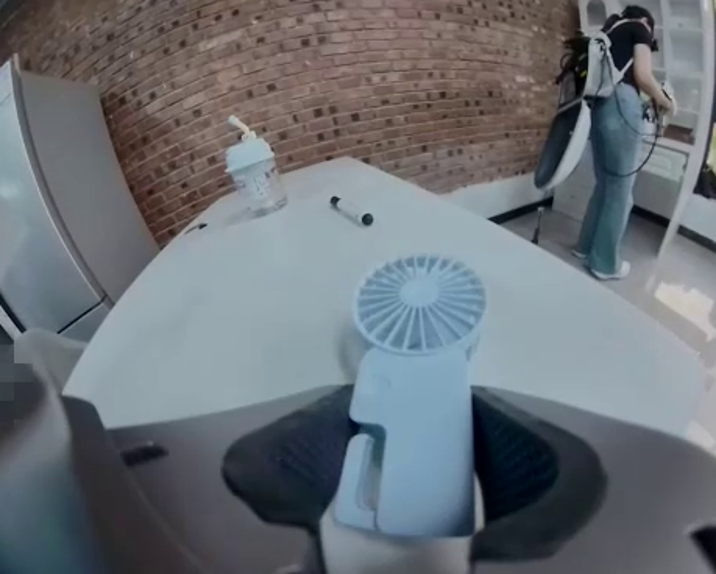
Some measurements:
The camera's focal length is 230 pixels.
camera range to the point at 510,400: 81 mm
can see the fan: yes
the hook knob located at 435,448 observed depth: not visible
